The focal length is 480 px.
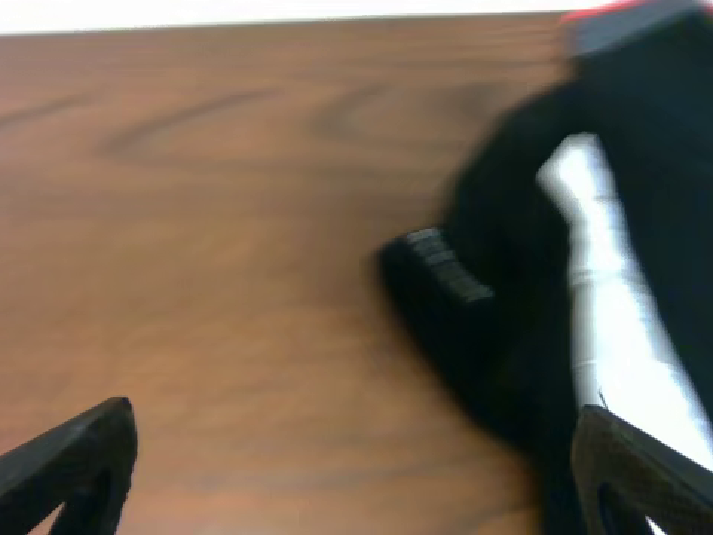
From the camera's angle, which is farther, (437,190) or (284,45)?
(284,45)

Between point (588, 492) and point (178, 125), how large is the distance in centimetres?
30.1

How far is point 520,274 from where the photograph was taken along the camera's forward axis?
244mm

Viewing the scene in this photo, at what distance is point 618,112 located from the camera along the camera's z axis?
274 mm

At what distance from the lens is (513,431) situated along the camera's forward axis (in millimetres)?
226

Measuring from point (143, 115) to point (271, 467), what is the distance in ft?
0.77

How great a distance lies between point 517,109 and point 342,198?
125 mm

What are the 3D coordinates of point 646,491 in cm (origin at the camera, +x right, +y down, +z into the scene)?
(4.7, 3.6, 7.7)

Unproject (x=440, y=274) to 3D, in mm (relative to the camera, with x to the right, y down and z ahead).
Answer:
(44, 3, 255)

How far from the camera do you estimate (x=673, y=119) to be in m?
0.26

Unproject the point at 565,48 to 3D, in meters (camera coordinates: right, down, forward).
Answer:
(0.142, -0.149, 0.325)

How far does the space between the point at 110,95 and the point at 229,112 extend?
8.4 cm

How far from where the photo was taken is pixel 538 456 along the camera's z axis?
8.53 inches

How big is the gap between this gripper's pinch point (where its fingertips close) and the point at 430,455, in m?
0.15

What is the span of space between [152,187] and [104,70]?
107mm

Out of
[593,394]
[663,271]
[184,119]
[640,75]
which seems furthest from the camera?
[184,119]

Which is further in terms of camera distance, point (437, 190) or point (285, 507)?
point (437, 190)

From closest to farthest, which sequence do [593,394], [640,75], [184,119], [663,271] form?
[593,394] → [663,271] → [640,75] → [184,119]

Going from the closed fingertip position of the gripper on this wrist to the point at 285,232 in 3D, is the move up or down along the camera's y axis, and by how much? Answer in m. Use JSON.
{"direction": "up", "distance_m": 0.055}

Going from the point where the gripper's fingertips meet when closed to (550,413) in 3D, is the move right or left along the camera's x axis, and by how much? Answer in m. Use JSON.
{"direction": "right", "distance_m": 0.086}

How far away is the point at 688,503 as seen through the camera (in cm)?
6.8

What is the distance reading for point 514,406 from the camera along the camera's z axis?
0.22 m

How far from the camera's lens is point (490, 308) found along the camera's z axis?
241 mm

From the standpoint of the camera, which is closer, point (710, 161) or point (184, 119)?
point (710, 161)

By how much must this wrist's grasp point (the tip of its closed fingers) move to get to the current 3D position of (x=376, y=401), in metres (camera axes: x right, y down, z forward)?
(0.010, 0.033, 0.147)

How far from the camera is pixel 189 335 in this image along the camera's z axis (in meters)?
0.26

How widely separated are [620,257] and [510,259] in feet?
0.17
